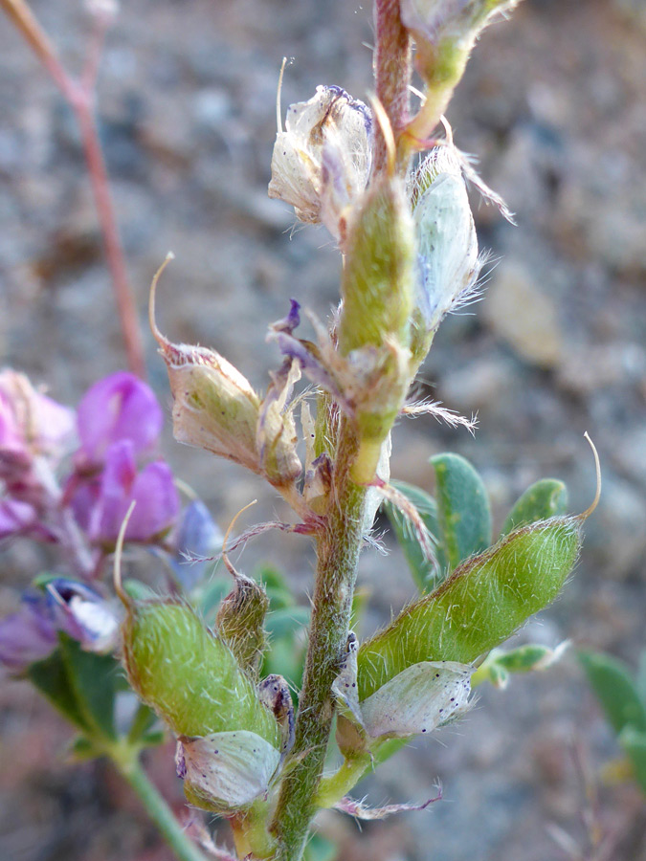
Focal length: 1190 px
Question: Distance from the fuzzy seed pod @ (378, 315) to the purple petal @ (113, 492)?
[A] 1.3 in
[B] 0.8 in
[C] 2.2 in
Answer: [A]

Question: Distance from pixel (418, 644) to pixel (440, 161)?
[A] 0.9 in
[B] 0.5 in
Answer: [A]

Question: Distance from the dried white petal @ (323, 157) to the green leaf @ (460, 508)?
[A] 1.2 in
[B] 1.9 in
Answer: [A]

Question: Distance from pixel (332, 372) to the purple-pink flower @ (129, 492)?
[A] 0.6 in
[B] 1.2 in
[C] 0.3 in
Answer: [B]

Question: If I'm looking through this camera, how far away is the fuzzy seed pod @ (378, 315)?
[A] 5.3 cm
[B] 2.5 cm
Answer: [A]

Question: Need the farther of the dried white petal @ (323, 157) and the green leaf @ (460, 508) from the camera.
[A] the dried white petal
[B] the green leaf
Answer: [B]

